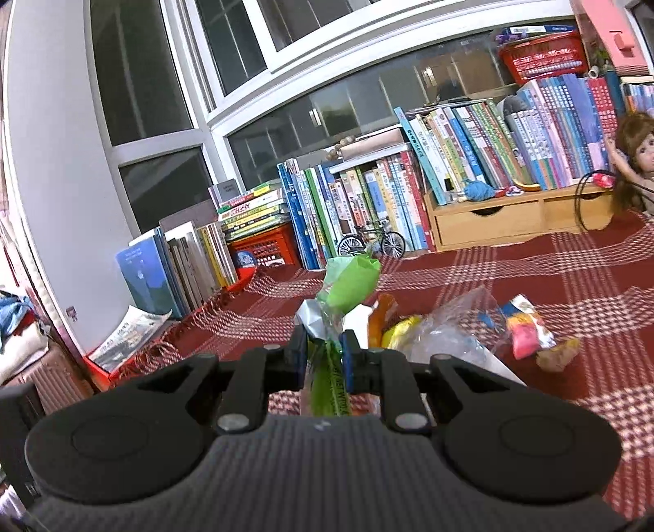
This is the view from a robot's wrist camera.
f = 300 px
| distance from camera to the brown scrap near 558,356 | 226 millimetres |
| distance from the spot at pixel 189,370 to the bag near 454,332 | 243 millimetres |
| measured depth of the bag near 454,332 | 258 millimetres |
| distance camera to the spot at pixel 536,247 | 462 millimetres |
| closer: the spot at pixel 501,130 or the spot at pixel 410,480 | the spot at pixel 410,480 |
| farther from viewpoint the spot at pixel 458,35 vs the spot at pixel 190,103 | the spot at pixel 190,103 |
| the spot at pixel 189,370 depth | 77 millimetres |
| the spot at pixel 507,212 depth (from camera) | 547 millimetres |
